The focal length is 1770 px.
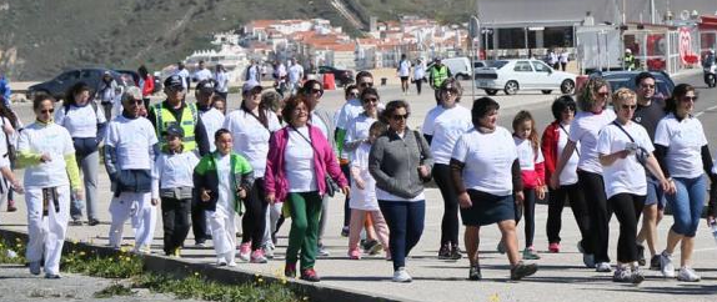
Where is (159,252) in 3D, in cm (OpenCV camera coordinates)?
(-183, 93, 1640)

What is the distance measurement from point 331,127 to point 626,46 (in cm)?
5545

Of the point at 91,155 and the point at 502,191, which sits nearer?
the point at 502,191

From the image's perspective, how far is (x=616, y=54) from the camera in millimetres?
72638

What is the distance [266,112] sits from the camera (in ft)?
54.6

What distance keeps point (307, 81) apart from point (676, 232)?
4.31 meters

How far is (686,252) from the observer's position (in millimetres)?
13574

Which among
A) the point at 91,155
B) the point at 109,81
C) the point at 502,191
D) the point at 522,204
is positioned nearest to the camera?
the point at 502,191

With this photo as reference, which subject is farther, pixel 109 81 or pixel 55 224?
pixel 109 81

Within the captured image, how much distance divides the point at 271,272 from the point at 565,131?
2.86 meters

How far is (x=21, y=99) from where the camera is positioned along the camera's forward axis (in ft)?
206

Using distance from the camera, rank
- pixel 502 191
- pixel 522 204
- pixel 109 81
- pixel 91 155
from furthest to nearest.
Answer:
pixel 109 81
pixel 91 155
pixel 522 204
pixel 502 191

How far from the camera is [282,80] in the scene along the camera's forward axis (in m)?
53.1

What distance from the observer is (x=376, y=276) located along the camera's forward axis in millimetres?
14548

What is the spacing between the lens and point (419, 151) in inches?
548

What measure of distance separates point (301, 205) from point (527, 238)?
271cm

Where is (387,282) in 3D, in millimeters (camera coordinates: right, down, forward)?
(234, 1043, 14060)

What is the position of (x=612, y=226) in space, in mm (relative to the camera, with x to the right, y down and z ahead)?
(2631, 783, 18255)

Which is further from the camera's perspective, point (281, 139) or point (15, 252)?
point (15, 252)

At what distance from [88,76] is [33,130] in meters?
43.4

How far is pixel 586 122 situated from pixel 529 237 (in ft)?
8.07

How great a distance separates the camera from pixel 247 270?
1481 centimetres

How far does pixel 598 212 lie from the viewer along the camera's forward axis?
1404 centimetres
